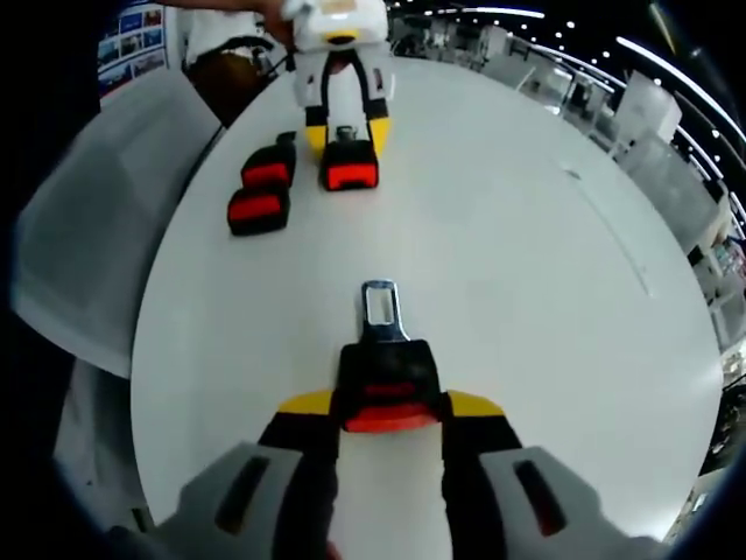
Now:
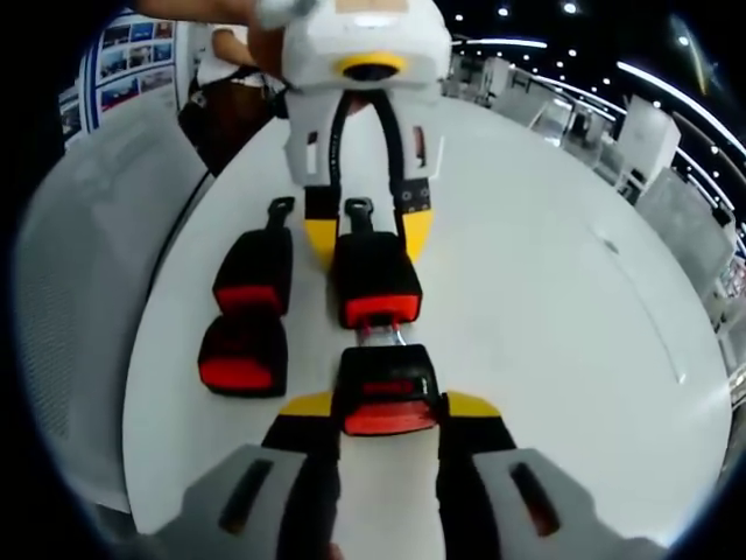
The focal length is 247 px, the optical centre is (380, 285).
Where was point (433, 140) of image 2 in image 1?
[387, 76]
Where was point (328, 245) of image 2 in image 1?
[320, 145]
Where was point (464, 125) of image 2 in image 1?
[449, 83]
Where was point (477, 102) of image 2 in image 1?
[471, 67]
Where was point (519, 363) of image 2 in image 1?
[464, 220]
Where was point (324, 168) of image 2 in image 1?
[318, 97]
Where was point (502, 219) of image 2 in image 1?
[464, 143]
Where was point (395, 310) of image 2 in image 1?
[365, 175]
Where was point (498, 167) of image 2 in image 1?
[471, 113]
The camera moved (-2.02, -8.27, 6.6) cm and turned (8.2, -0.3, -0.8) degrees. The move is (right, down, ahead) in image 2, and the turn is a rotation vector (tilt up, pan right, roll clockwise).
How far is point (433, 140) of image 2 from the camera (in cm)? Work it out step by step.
Same point in image 1: (387, 76)
Lens distortion: too large to triangulate
Depth ~ 13.3 cm
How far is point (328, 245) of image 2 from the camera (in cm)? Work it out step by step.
Same point in image 1: (320, 145)
Lens distortion: too large to triangulate
Depth ~ 16.2 cm
